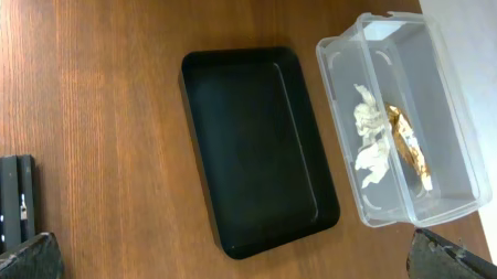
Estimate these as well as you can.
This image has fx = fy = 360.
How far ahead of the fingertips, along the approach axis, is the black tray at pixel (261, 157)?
14.6 inches
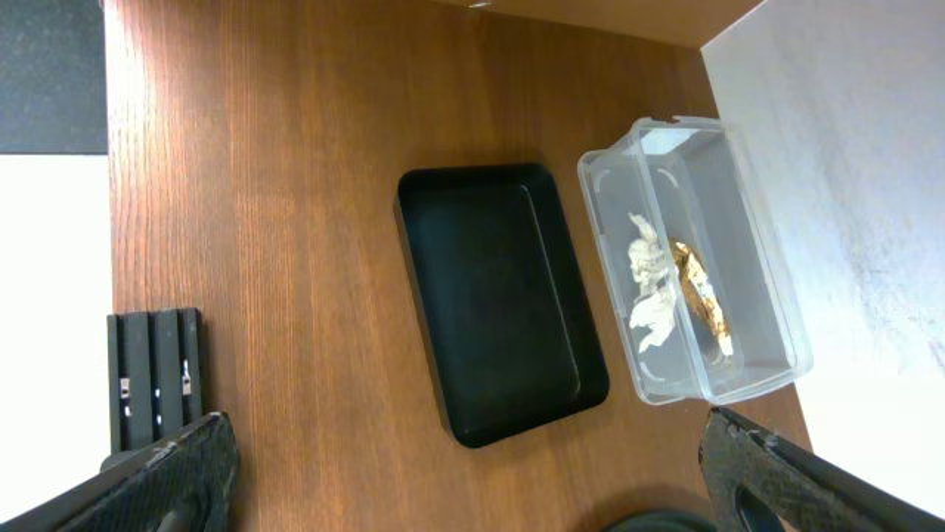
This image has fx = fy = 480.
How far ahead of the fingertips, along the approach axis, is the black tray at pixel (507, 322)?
14.3 inches
